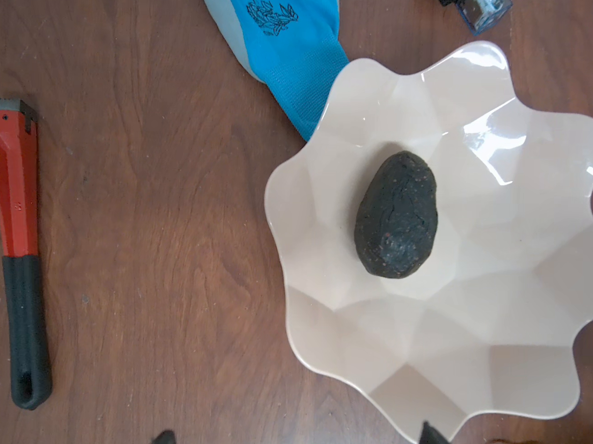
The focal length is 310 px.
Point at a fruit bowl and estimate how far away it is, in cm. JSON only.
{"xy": [450, 342], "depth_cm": 23.9}
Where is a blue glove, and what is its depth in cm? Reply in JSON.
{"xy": [278, 24], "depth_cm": 26.6}
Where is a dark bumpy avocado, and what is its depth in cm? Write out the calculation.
Location: (396, 219)
Endpoints: (384, 276), (412, 153)
Span in pixels = √((412 - 384)² + (276 - 153)²) = 126 px
Actual span ≈ 8.6 cm
Depth = focal length · actual span / span in pixels = 310 · 8.6 / 126 = 21.2 cm
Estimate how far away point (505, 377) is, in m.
0.218
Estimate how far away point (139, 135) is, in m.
0.261
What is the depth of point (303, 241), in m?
0.222
